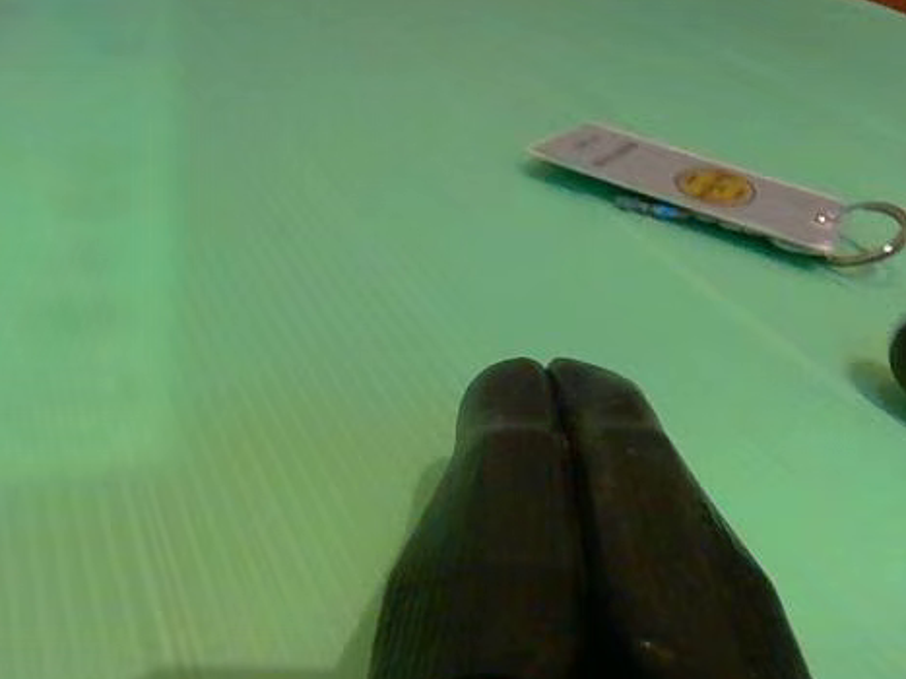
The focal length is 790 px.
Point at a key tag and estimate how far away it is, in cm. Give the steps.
Pixel: (666, 181)
Endpoints: (533, 145), (904, 245)
Apparent size = √((904 − 533)² + (245 − 145)²) = 384 px
Physical size ≈ 10.6 cm
Distance = focal length × physical size ÷ apparent size = 790 × 10.6 ÷ 384 = 21.8 cm
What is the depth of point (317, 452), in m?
0.134
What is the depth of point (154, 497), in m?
0.123
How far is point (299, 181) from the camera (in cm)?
21.2
